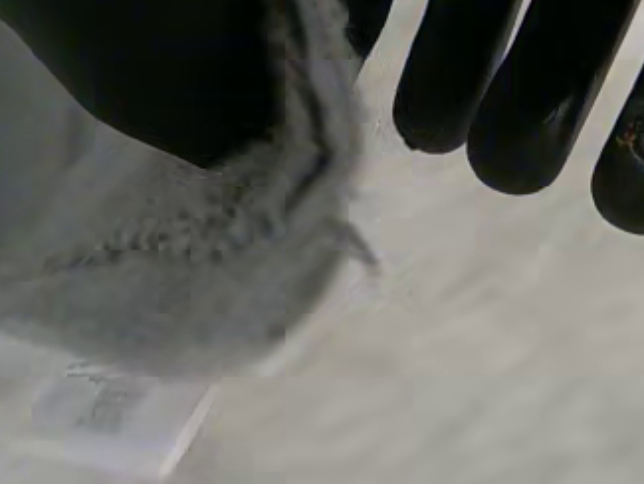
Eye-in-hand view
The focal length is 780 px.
Prompt: The point at (36,137) — depth? Tell me briefly.
Response: Estimated at 55.8 centimeters.

Prompt: Depth estimate for the point at (100,481), please. Tell me briefly.
Response: 53.0 centimeters, roughly.

Prompt: What's the distance to the point at (0,86) from the camera position? Tell me briefly.
Response: Around 56.3 centimeters.

Prompt: From this vantage point, how far off is the point at (623,324)? Tell me briefly.
Response: Depth: 52.1 centimeters.

Prompt: Quick sanity check: the point at (480,393) more than 90 centimeters out from the camera? Reply YES or NO.
Response: NO

Prompt: How far is the point at (383,431) from the point at (36,137)? Tell me briefly.
Response: Just about 31.1 centimeters.

Prompt: How far would I have to move to get from the point at (100,481) to the point at (623,324) in a straight line? Tell me briefly.
Response: 36.3 centimeters or so.

Prompt: The point at (482,268) is how far from the camera? Tell me briefly.
Response: 53.1 centimeters from the camera.

